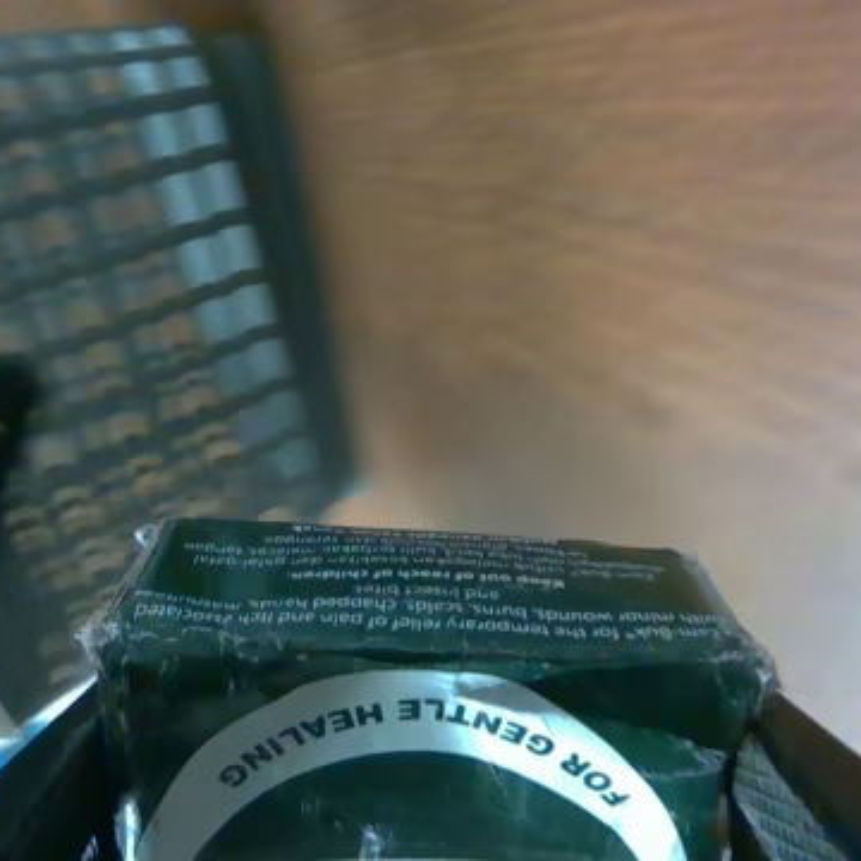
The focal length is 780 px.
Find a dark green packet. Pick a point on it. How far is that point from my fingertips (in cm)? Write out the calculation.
Where the fingertips would meet: pixel (383, 712), depth ≈ 9.5 cm
Dark green packet: pixel (395, 694), depth ≈ 6.9 cm
Ahead = object depth - fingertip depth = 6.9 - 9.5 = -2.6 cm
Right of the fingertips ≈ 0.1 cm
Down from the fingertips ≈ -1.1 cm
Straight-line distance = sqrt(ahead^2 + right^2 + down^2) = sqrt((-2.6)^2 + 0.1^2 + (-1.1)^2) = 2.8 cm
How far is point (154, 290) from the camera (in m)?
0.425
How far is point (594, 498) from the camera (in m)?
0.330
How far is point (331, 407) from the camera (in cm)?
52.2
